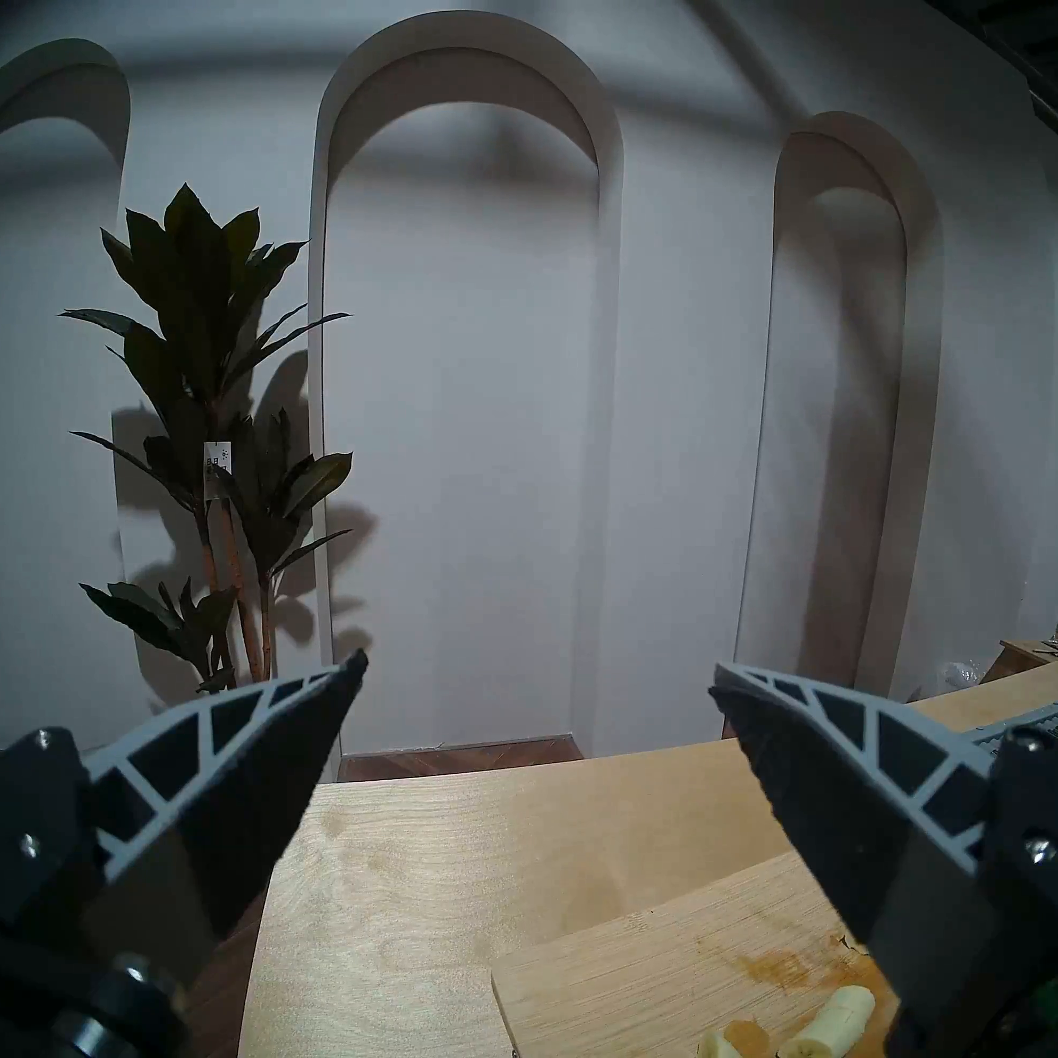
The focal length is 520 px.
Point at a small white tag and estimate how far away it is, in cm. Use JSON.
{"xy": [216, 449], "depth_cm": 106.8}
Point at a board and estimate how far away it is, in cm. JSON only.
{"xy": [752, 945], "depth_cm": 31.1}
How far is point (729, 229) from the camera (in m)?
1.440
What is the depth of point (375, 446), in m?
1.501
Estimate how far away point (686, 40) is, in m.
1.292
